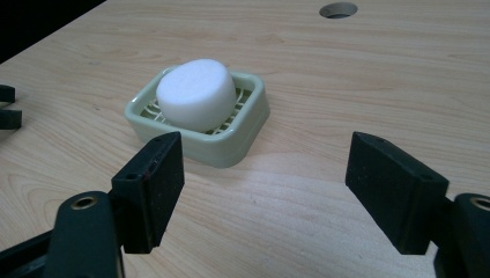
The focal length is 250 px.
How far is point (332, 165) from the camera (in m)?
0.190
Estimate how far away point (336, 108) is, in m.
0.226
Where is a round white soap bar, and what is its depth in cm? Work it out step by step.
Pixel: (197, 96)
Endpoints: (161, 108), (233, 84)
Size in the image = √((233 − 161)² + (108 − 84)²) = 76 px
Real size ≈ 6.2 cm
Depth = focal length × real size ÷ size in the image = 250 × 6.2 ÷ 76 = 20.4 cm
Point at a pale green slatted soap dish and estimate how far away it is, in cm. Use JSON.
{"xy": [216, 147], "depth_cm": 19.1}
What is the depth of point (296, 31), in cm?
32.7
